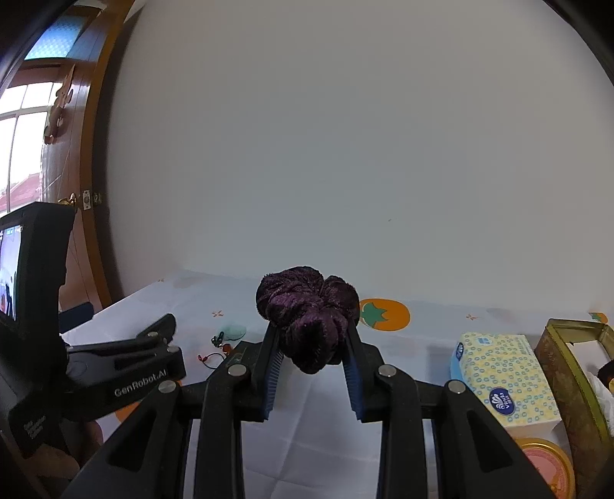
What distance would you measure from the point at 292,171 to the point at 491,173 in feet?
1.068

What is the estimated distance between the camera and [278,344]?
93 mm

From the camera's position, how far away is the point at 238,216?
0.408m

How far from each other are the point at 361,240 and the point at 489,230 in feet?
0.723

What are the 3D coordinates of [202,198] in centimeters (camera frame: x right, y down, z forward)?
(-21.1, -12.6, 41.7)

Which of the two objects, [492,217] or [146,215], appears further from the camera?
[146,215]

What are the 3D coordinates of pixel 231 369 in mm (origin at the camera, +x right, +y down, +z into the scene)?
(-26, 36, 70)

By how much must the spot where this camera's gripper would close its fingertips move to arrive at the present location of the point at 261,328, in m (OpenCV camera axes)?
(-0.057, 0.040, 0.135)

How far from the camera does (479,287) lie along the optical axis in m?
0.329

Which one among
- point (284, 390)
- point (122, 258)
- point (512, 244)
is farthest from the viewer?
point (122, 258)

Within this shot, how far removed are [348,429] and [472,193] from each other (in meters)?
0.354

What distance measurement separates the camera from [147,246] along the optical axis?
1.649ft

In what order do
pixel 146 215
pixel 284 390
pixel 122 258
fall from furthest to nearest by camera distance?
pixel 122 258 > pixel 146 215 > pixel 284 390

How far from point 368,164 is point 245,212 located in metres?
0.225

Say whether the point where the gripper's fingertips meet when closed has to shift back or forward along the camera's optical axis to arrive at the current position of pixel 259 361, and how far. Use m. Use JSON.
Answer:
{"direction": "back", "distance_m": 0.053}

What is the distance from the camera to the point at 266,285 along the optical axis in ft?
0.353

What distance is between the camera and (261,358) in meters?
0.078

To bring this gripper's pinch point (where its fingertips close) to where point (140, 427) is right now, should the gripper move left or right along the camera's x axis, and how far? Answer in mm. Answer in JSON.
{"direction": "left", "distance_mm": 50}

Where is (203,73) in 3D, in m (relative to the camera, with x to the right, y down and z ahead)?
(-0.221, -0.393, 0.332)

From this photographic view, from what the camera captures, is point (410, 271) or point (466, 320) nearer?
point (466, 320)

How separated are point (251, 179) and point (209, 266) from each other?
202mm

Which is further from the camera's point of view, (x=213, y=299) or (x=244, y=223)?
(x=244, y=223)

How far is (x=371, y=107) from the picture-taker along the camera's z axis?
293mm

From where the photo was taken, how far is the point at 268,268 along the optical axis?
1.393 ft

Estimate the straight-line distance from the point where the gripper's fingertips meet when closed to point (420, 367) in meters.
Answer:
0.150

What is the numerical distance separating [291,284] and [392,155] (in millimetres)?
296

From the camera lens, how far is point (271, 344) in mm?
88
